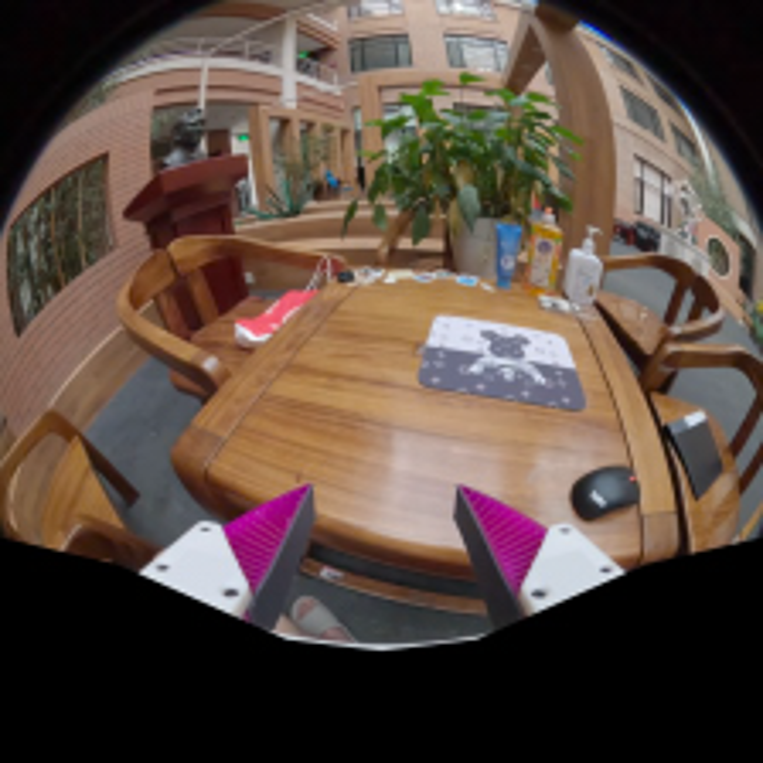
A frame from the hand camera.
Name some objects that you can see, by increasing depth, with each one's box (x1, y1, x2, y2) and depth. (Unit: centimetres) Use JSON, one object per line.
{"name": "black computer mouse", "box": [569, 467, 640, 521], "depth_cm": 22.8}
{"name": "gray mouse pad", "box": [419, 317, 586, 409], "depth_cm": 45.3}
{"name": "orange bottle", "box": [525, 208, 562, 296], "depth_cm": 54.1}
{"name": "white pump bottle", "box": [562, 225, 603, 307], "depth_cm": 54.8}
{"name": "blue tube", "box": [494, 221, 521, 290], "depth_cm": 58.9}
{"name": "red and white bag", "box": [235, 290, 317, 347], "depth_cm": 76.7}
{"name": "wooden chair", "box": [116, 235, 324, 402], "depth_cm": 98.7}
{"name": "wooden podium", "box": [123, 157, 249, 337], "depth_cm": 110.8}
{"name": "wooden chair", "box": [375, 211, 456, 269], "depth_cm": 111.5}

